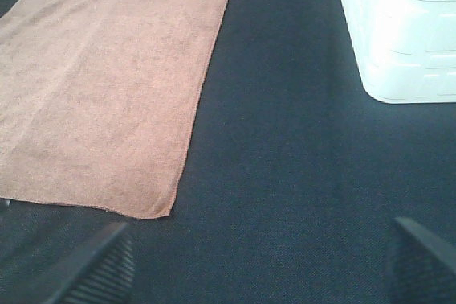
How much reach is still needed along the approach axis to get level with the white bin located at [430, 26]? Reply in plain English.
Ignoring sideways offset, the white bin located at [430, 26] is ahead of the fingertips along the gripper's axis by 299 millimetres.

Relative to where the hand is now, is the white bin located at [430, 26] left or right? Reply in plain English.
Relative to the gripper, the white bin located at [430, 26] is on the right.

